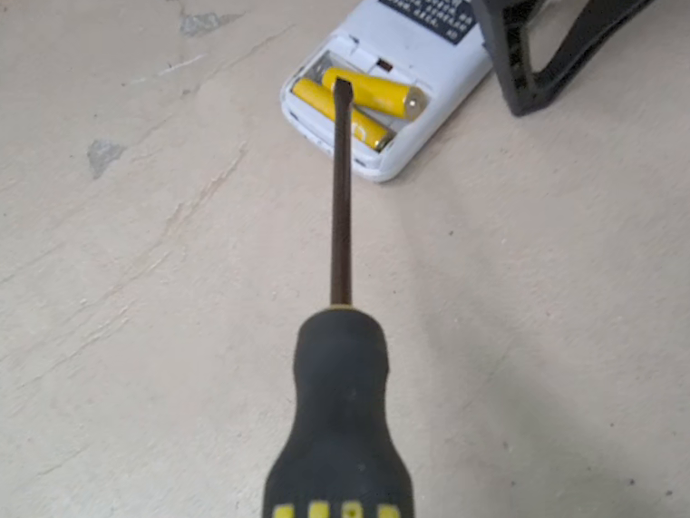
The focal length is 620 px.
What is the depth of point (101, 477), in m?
0.203
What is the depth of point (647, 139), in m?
0.204
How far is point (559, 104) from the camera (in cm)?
21.6
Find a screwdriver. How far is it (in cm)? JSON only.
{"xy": [338, 517], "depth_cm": 8.2}
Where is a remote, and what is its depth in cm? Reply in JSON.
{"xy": [433, 50], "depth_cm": 21.2}
